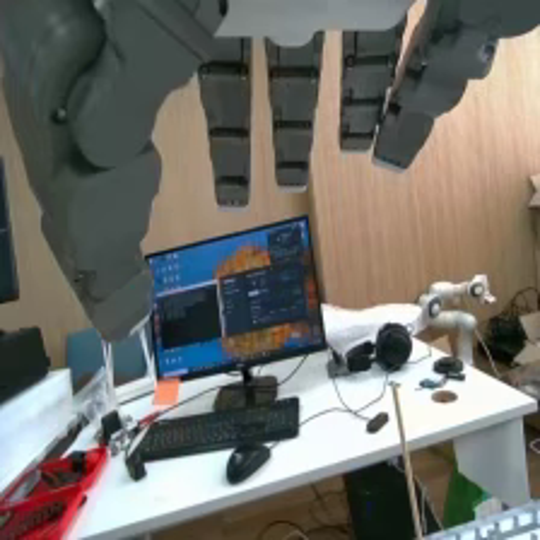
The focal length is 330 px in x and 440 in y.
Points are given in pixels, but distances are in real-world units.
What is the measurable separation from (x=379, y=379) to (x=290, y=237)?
41.7 cm

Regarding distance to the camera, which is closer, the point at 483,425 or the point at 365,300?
the point at 483,425

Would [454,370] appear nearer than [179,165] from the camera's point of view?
Yes

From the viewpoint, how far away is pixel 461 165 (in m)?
2.720

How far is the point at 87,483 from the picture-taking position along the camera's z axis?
753 mm

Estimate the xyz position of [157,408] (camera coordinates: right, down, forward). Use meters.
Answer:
(-0.389, 0.355, 1.105)

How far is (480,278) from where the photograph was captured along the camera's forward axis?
252.3 cm

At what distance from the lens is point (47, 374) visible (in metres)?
1.129

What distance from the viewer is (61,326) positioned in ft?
8.283

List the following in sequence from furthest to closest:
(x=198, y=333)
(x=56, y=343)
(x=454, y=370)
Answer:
(x=56, y=343) > (x=198, y=333) > (x=454, y=370)

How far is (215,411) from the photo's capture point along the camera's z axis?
974 mm

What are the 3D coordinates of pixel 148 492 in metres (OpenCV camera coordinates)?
(-0.271, 0.366, 0.708)

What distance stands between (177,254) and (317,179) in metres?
1.680

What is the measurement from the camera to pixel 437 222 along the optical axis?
2.712 metres

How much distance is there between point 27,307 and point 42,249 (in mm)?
352

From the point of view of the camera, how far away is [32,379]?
41.95 inches

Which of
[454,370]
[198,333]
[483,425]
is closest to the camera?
[483,425]

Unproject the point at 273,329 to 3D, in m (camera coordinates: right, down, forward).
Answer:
(0.000, 0.141, 1.023)

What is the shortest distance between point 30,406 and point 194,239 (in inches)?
67.53

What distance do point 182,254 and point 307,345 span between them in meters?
0.452

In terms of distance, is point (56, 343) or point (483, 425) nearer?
point (483, 425)

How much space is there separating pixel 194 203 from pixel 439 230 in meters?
2.019

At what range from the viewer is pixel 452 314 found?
2470 millimetres
